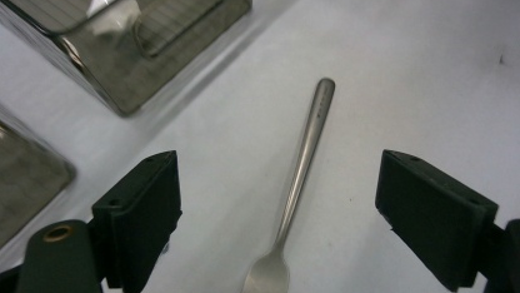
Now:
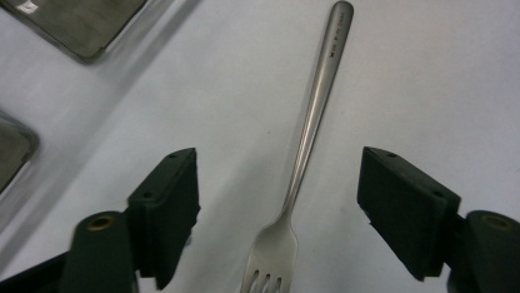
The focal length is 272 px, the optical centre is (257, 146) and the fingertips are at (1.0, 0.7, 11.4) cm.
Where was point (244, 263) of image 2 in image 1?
[239, 290]
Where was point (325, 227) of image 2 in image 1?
[315, 260]
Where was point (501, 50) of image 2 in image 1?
[457, 117]
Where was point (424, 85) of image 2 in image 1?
[396, 141]
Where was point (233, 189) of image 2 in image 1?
[232, 221]
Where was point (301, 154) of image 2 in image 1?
[292, 193]
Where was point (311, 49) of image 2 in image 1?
[302, 112]
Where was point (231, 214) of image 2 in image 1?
[229, 244]
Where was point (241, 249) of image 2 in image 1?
[237, 278]
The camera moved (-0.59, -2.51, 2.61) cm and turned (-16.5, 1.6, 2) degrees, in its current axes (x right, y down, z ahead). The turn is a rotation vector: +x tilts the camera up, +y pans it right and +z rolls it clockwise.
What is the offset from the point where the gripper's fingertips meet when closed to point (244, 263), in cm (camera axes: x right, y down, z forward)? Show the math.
Match in image 1: (239, 290)
Lens distortion: small
Without the rotation = (239, 290) rotated by (16.5, -1.6, -2) degrees = (237, 202)
Shift in y = 202 - 263 = -61 px
Pixels from centre = 202 - 146 = 56 px
Depth = (focal length * move down - pixels from centre * move ahead) / shift = (272 * (-2.51) - 56 * 2.61) / (-61) = (-682.72 - 146.16) / (-61) = -828.88 / (-61) = 13.6 cm
Right of the camera = (x - centre x) * depth / focal length = (244 - 257) * 13.6 / 272 = -0.6 cm
Down from the camera = (y - centre y) * depth / focal length = (263 - 146) * 13.6 / 272 = 5.9 cm
From the fingertips = (right, down, depth) - fingertips = (-0.6, 5.9, 13.6) - (1.0, 0.7, 11.4) = (-1.6, 5.2, 2.2) cm
Between the fingers? no
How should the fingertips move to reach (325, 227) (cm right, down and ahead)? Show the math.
Match in image 1: (315, 260)
Lens distortion: small
Without the rotation = (315, 260) rotated by (16.5, -1.6, -2) degrees = (306, 174)
Shift in y = 174 - 227 = -53 px
Pixels from centre = 174 - 146 = 28 px
Depth = (focal length * move down - pixels from centre * move ahead) / shift = (272 * (-2.51) - 28 * 2.61) / (-53) = (-682.72 - 73.08) / (-53) = -755.8 / (-53) = 14.3 cm
Right of the camera = (x - centre x) * depth / focal length = (325 - 257) * 14.3 / 272 = 3.6 cm
Down from the camera = (y - centre y) * depth / focal length = (227 - 146) * 14.3 / 272 = 4.3 cm
From the fingertips = (right, down, depth) - fingertips = (3.6, 4.3, 14.3) - (1.0, 0.7, 11.4) = (2.6, 3.6, 2.9) cm
Between the fingers? no
